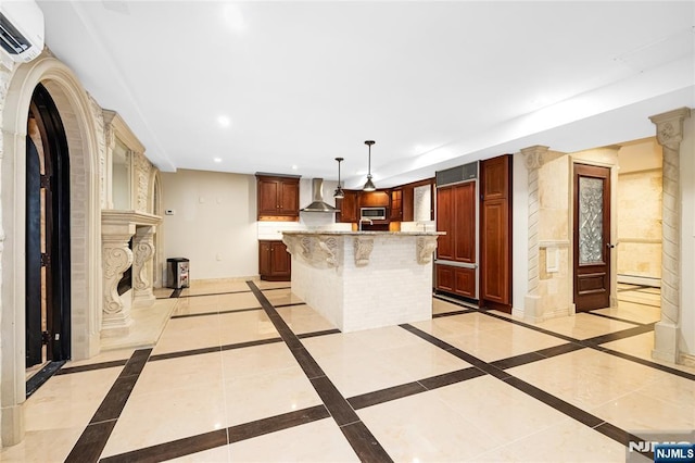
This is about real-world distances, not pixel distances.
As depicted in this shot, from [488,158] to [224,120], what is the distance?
4026 millimetres

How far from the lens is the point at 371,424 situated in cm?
200

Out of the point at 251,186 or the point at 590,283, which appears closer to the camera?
the point at 590,283

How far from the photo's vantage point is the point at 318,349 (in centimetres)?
325

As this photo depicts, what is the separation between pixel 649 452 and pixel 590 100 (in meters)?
3.02

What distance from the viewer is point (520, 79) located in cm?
294

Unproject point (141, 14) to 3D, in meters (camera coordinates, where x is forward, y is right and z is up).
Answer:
(2.07, -1.39, 1.47)

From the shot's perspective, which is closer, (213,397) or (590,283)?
(213,397)

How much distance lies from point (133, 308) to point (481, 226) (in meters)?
5.70

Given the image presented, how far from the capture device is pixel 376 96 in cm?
333

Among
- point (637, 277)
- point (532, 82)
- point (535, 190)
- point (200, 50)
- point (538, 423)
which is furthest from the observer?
point (637, 277)

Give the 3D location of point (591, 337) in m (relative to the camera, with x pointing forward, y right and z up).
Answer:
(3.67, 2.93, -1.27)

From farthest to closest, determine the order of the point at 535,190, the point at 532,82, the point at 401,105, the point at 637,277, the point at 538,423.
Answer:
the point at 637,277, the point at 535,190, the point at 401,105, the point at 532,82, the point at 538,423

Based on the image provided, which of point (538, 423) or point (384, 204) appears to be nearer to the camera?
point (538, 423)

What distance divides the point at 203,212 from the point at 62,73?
4979mm

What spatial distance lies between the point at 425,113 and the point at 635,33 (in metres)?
1.94

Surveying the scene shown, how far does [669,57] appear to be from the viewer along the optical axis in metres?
2.52

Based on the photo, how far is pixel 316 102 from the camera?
351 centimetres

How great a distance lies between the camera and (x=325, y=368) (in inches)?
110

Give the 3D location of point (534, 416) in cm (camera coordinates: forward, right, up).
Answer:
(208, 127, -126)

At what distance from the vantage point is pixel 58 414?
6.91ft

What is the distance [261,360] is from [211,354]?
0.56m

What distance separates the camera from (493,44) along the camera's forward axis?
93.9 inches
